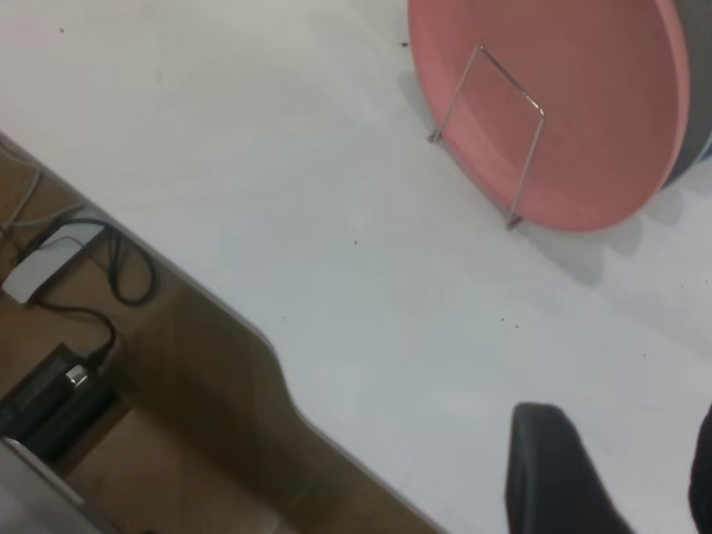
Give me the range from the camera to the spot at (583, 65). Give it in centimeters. 38.1
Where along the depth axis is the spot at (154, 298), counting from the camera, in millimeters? 1381
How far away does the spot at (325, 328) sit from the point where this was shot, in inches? 17.4
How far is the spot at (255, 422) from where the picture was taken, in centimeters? 128.1
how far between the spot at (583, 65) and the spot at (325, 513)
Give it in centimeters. 100.2
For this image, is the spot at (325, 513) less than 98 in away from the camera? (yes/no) Yes
